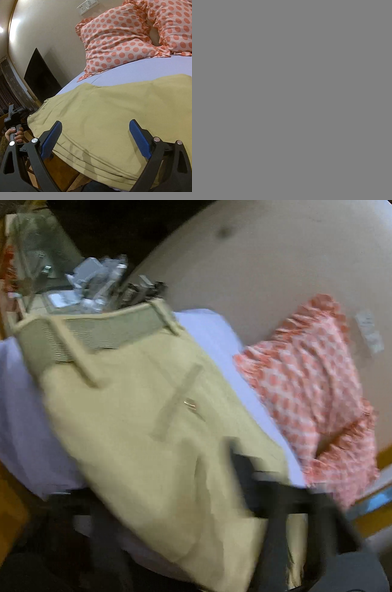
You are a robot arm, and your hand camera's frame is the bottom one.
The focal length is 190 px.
- How far is the waistband located at <94, 335> located from the pants located at <146, 426>? [mm]
- 79 millimeters
- distance camera the pants located at <146, 426>
[mm]
- 116 millimeters
- Find the distance between the spot at <96, 412> and the spot at <67, 321>. [mm]
- 70 millimeters
- Roughly how far is the spot at <330, 461> from the spot at <209, 325> in the actual scene? [mm]
- 676 millimeters
- what's the real distance the spot at <208, 302> to the spot at <180, 305>
[mm]
- 108 millimeters
